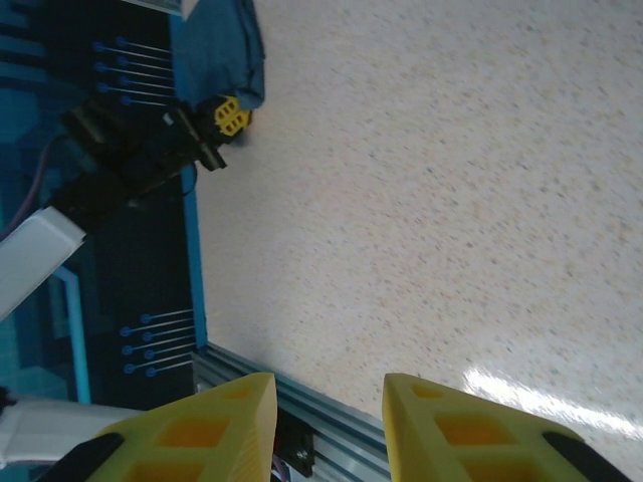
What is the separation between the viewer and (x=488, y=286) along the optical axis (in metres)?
0.31

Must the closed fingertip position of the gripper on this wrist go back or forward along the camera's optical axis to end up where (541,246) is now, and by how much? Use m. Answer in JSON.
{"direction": "forward", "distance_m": 0.186}

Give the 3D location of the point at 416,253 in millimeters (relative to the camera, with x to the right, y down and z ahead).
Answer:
(86, 8, 363)

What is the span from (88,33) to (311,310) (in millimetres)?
662

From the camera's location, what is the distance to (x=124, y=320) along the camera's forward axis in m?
0.76

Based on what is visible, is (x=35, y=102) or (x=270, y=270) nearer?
(x=270, y=270)

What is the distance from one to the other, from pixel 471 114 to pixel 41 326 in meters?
0.75

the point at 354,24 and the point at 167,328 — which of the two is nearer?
the point at 354,24

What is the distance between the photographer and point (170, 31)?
2.627ft

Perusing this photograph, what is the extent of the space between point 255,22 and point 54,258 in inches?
15.38

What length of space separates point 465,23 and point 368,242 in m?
0.21

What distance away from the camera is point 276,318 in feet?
1.84

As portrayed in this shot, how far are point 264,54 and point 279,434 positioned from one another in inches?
20.60

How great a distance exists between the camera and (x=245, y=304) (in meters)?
0.63

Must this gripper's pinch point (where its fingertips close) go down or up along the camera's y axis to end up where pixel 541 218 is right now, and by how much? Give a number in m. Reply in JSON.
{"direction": "up", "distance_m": 0.054}

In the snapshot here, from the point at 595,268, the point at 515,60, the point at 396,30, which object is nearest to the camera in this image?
the point at 595,268

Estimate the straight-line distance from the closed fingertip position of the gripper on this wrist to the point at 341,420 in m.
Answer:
0.42

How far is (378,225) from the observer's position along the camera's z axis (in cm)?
39.6

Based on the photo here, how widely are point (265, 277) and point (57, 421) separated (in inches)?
11.45

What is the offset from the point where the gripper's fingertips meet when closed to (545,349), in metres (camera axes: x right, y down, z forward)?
(0.159, 0.041, 0.189)

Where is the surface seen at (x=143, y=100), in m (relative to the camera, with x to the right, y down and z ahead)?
(-0.355, -0.285, 0.771)

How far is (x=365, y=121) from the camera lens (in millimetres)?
398

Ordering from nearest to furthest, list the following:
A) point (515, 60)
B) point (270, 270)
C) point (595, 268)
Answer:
point (595, 268) < point (515, 60) < point (270, 270)

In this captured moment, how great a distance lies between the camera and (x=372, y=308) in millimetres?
413

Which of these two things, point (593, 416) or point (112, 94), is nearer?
point (593, 416)

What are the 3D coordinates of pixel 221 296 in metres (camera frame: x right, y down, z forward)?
(-0.180, 0.092, 0.698)

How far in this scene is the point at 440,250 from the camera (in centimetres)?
34.4
